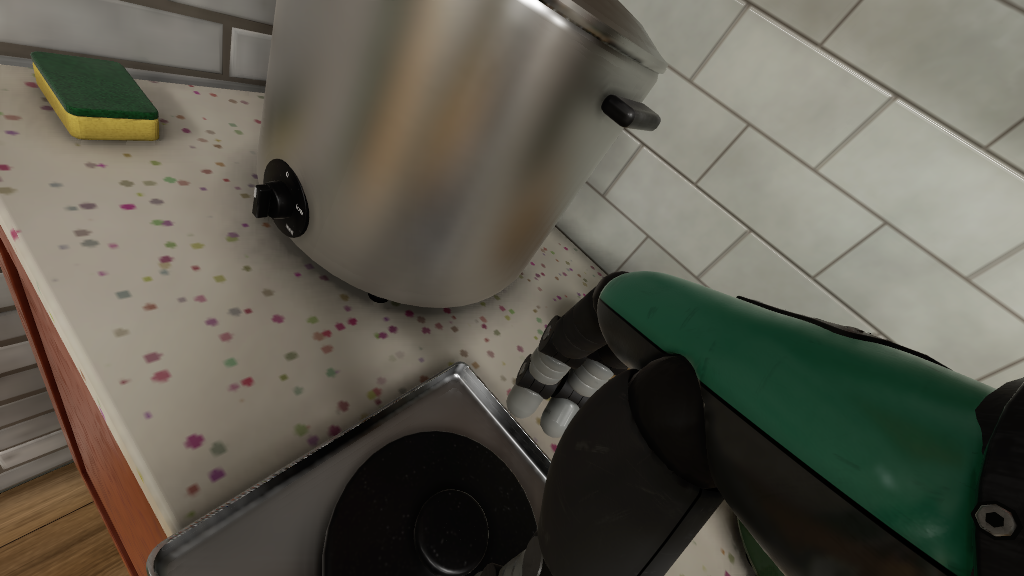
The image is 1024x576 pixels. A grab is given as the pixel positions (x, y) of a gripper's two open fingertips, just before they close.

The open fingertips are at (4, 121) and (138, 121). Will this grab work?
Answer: No

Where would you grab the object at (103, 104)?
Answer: [[36, 111], [166, 125]]

